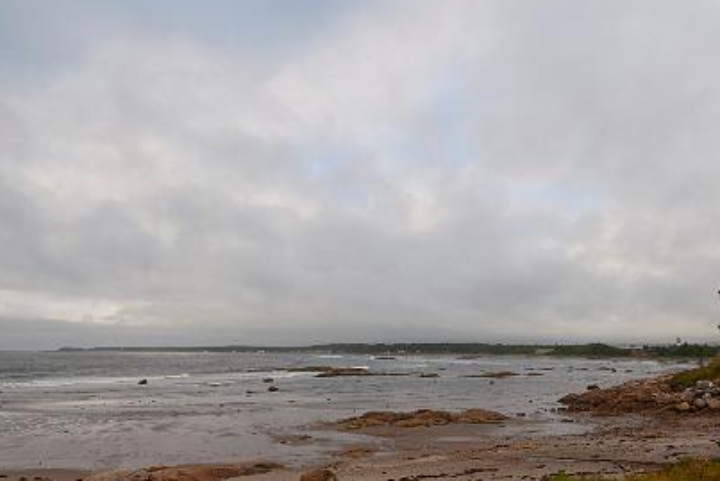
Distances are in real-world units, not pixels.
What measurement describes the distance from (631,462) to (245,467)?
16.0 metres

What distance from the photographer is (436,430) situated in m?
38.8

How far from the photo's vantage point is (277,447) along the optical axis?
32.5 meters

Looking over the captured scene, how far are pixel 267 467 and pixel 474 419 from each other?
68.5 ft

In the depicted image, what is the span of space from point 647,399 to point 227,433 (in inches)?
1358

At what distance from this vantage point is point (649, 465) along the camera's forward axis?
72.4 feet

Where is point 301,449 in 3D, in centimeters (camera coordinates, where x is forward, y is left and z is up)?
(3177, 307, -1139)

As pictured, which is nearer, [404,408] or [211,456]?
[211,456]

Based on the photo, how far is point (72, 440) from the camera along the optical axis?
35880 millimetres

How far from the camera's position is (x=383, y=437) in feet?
119

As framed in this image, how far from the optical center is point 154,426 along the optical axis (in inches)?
1635

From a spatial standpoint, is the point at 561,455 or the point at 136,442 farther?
the point at 136,442

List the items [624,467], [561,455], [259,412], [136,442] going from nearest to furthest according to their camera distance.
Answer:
[624,467], [561,455], [136,442], [259,412]

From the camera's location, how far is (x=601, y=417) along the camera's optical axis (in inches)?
1726

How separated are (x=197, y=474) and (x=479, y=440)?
17.0 meters

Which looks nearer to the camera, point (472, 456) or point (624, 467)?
point (624, 467)

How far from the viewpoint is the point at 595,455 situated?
26024 millimetres

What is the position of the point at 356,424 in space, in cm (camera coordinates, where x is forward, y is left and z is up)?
(4150, 14, -1315)

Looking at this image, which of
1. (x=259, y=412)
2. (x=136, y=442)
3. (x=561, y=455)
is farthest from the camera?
(x=259, y=412)

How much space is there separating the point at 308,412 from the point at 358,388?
27.5 meters

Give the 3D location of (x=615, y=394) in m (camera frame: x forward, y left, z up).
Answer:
(52.04, -23.04, -14.10)

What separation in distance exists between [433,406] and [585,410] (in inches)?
521

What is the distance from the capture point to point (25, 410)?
2064 inches
